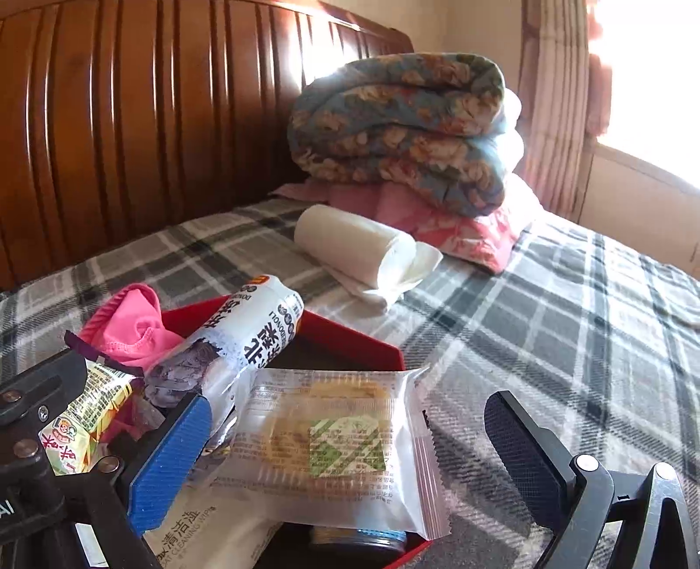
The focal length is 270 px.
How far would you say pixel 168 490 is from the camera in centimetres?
5.2

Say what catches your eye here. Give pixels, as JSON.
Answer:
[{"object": "tissue roll", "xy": [354, 250]}, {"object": "heaped red tray", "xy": [350, 346]}]

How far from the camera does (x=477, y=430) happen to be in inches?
7.20

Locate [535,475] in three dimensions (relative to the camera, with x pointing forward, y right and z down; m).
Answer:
(0.054, 0.053, 0.054)

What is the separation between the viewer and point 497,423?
0.082 m

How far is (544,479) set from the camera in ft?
0.162

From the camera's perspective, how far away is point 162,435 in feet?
0.204

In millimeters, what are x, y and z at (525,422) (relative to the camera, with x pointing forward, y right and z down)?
(68, 55, 43)

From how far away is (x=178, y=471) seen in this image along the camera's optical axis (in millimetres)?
61

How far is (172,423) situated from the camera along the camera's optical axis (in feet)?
0.228

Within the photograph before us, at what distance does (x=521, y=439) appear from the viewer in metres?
0.065

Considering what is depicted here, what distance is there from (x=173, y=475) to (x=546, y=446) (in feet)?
0.365
